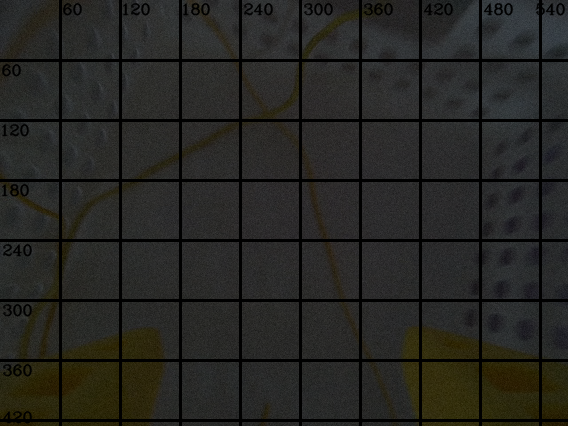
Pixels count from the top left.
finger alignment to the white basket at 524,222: 11 cm to the right, 0 cm up
